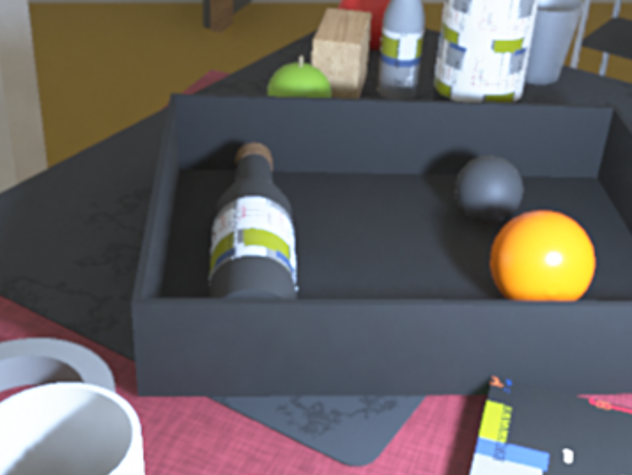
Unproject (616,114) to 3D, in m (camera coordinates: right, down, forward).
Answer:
(0.269, -0.110, 0.833)

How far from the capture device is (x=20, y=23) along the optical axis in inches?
74.92

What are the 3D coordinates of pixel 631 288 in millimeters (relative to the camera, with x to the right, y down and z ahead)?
(248, 40, 731)

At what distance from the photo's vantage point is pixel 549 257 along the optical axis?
65.3 centimetres

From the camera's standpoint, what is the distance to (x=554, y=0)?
107.5 centimetres

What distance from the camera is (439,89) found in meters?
0.93

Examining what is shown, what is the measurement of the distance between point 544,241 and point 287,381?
0.674 ft

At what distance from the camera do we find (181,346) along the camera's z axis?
1.928 ft

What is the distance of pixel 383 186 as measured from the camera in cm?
84.5

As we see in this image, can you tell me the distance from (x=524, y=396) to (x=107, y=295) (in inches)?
12.16

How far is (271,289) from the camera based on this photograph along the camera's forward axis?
61.0 cm

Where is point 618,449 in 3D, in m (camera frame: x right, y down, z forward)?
(0.183, 0.128, 0.563)

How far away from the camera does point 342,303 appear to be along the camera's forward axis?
577mm

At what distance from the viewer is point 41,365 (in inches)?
23.98
